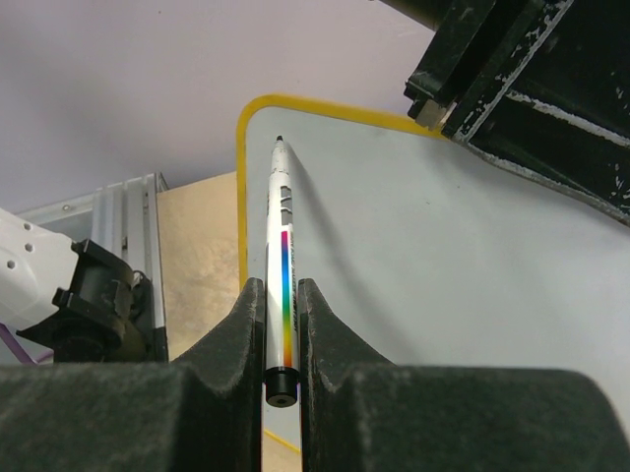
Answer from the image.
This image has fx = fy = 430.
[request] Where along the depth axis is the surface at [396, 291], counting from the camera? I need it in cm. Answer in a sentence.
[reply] Its depth is about 22.9 cm.
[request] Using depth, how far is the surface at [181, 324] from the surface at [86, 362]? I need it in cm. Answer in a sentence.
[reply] I get 13.6 cm.
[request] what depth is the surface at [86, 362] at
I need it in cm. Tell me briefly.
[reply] Approximately 32.7 cm.
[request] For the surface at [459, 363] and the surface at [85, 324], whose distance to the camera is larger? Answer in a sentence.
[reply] The surface at [85, 324] is farther.
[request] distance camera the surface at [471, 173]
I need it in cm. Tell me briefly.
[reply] Approximately 18.7 cm.
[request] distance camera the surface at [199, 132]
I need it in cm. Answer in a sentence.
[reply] I'd estimate 59.0 cm.
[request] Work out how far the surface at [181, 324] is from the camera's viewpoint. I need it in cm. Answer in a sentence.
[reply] That's 45.9 cm.
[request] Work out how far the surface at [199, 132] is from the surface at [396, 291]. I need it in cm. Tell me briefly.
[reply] Estimated: 45.1 cm.
